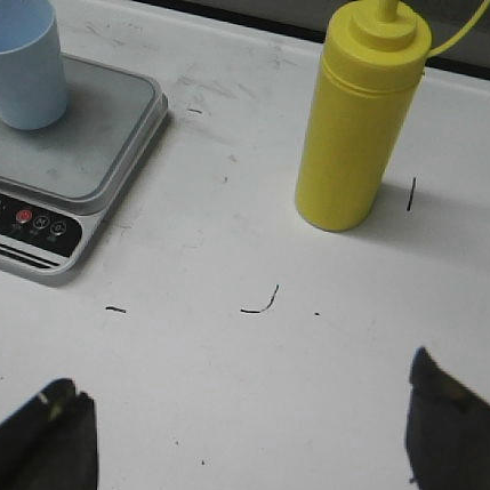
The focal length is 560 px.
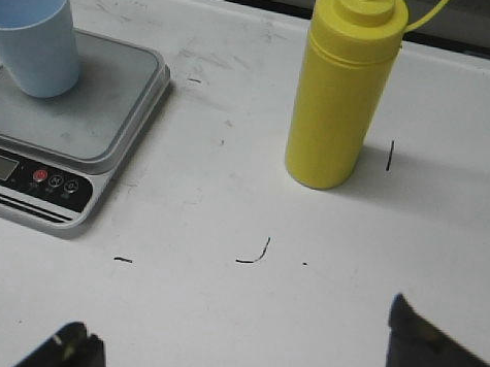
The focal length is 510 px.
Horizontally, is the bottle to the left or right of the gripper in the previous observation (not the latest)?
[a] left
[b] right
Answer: b
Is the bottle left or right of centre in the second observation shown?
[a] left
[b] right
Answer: b
